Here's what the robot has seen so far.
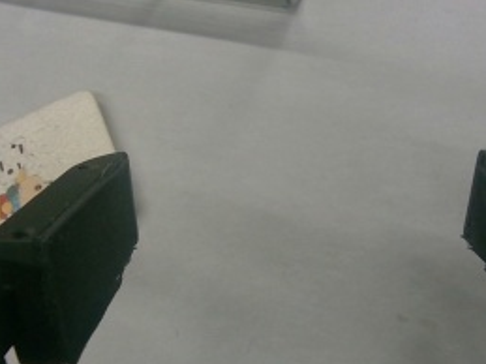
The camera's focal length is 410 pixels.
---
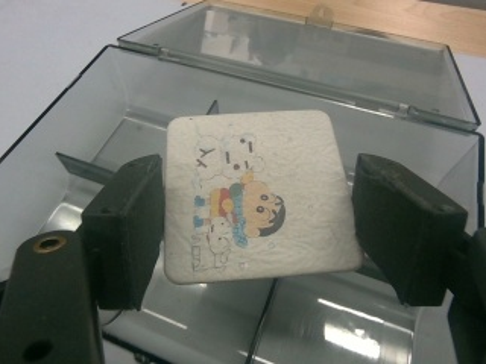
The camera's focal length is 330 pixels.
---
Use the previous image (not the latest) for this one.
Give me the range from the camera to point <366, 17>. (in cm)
The depth is 15.8 cm.
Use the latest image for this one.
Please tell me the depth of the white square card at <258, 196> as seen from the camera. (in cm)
That's 9.1 cm.
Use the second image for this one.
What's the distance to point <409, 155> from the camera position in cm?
Roughly 16.2 cm.
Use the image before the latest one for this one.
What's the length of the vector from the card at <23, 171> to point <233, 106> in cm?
Around 7.5 cm.
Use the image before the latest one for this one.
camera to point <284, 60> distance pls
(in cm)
Point <284, 60> sits about 15.4 cm away.
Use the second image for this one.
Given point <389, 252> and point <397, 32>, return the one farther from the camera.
My answer is point <397, 32>.
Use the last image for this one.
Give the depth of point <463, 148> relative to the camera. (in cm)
Estimated at 14.3 cm.
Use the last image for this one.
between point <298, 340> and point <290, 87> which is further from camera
That would be point <290, 87>.
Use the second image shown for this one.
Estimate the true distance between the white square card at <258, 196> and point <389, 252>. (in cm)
It's about 3.5 cm.
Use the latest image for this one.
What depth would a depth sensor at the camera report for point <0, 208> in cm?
Maybe 13.5 cm.
